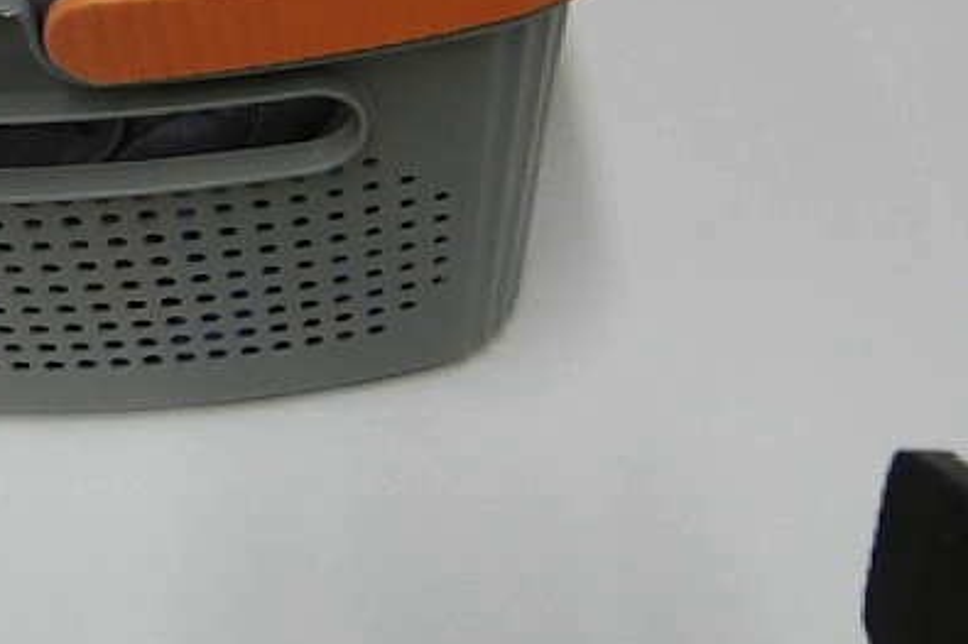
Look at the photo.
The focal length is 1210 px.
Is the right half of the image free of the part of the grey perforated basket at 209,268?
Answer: yes
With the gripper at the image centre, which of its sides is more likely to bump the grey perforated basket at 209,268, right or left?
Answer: left
